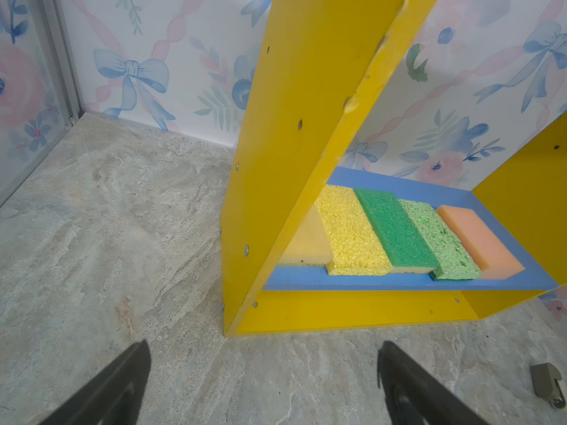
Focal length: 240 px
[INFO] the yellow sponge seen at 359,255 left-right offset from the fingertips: 11 centimeters right
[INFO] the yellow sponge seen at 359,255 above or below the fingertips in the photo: above
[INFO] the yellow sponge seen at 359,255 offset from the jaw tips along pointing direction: 15 centimeters
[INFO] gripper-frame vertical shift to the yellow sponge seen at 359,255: 6 centimeters down
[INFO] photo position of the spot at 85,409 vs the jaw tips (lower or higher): lower
